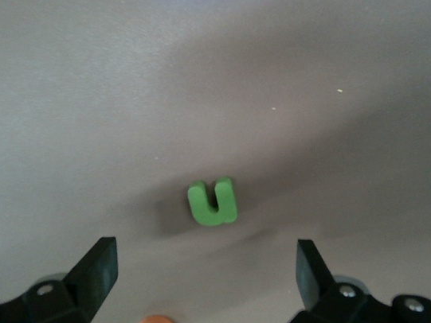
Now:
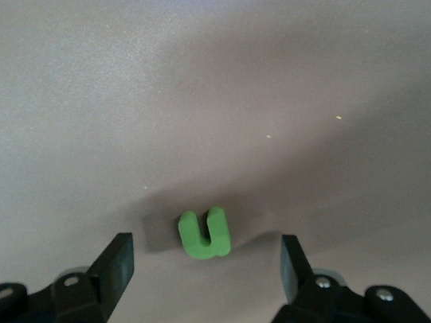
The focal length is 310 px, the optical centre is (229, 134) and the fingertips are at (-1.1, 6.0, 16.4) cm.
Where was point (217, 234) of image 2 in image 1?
[224, 201]
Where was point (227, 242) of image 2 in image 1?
[234, 209]
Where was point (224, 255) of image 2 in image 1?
[231, 222]
